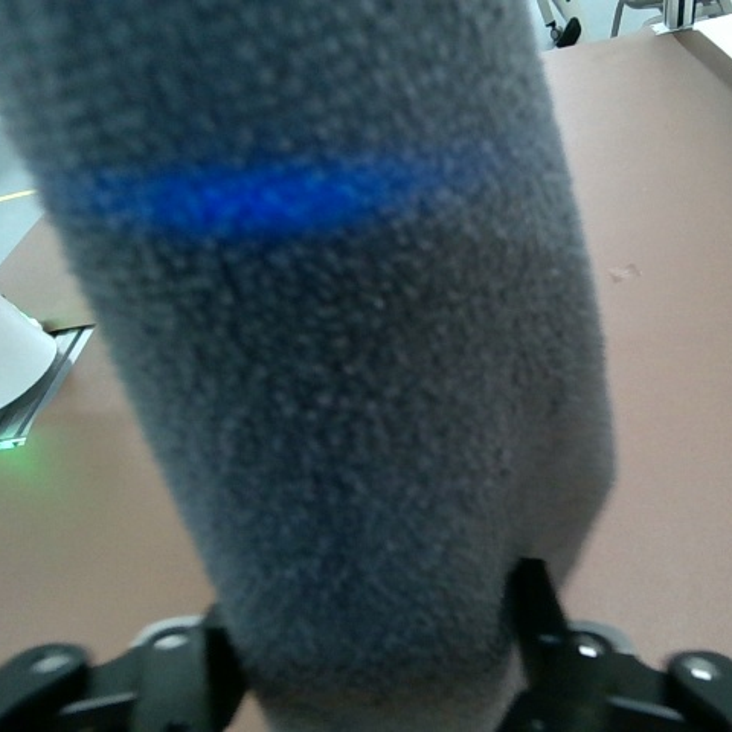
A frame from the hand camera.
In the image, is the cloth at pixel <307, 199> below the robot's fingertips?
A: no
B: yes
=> A: no
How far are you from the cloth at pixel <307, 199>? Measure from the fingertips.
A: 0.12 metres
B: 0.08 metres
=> A: 0.12 metres
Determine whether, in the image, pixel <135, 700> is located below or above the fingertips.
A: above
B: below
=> B: below
